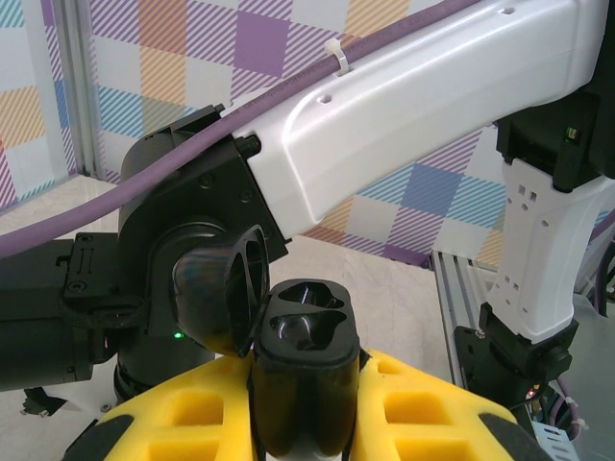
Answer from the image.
<question>Estimate the camera's range to the dark charging case at pixel 306,331. In m, please.</question>
<answer>0.077 metres</answer>
<question>How far is the spot at 327,356 from me, looking through this camera? In m, please.</question>
<answer>0.063 metres</answer>
<question>Going by depth from the camera, is the spot at 97,84 the nearer one relative to the spot at 542,306? Answer yes or no.</question>
<answer>No</answer>
<question>Depth order question: does the spot at 245,71 come after the spot at 543,365 going away from the camera? Answer yes or no.</question>
<answer>Yes</answer>
